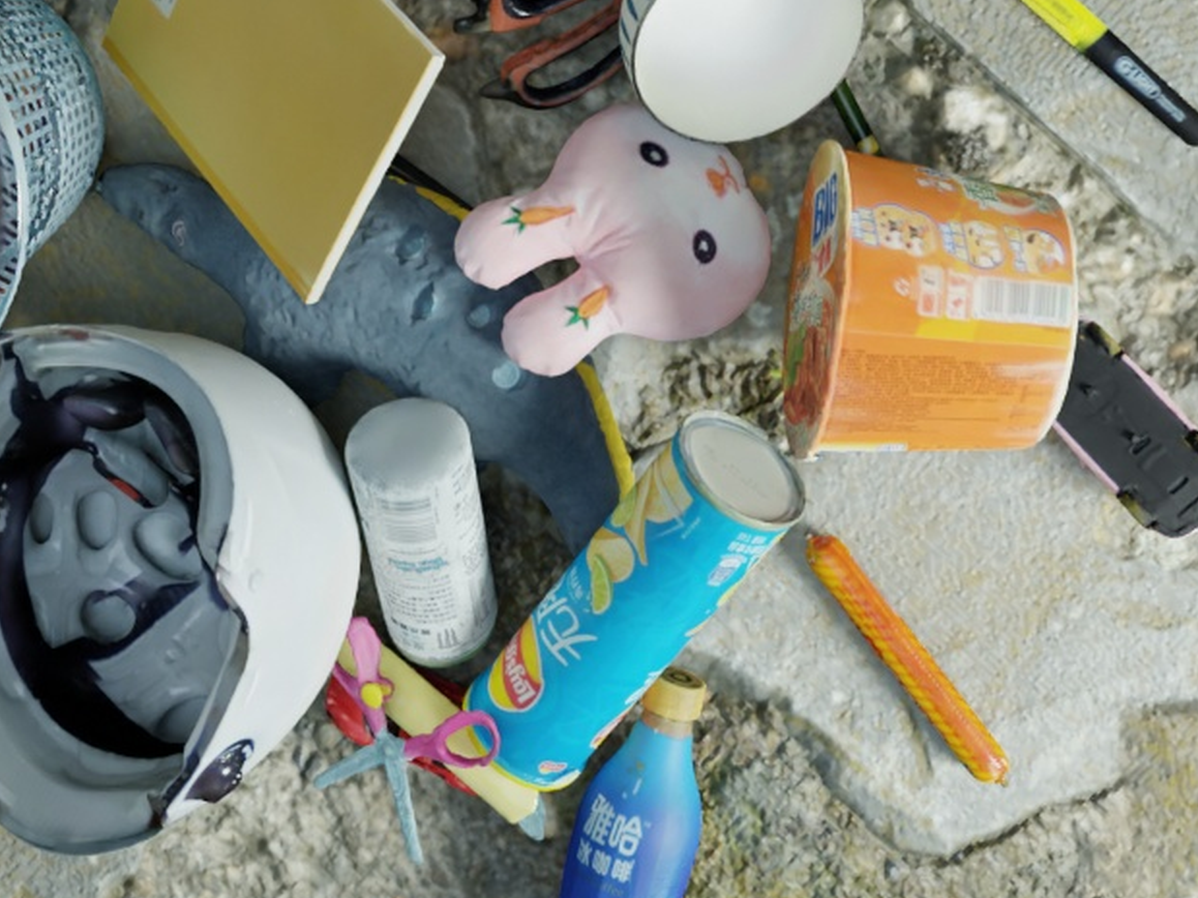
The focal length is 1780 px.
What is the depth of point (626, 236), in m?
0.828
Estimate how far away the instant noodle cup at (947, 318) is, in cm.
83.1
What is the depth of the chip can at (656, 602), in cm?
85.3
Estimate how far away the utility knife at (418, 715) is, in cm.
90.2
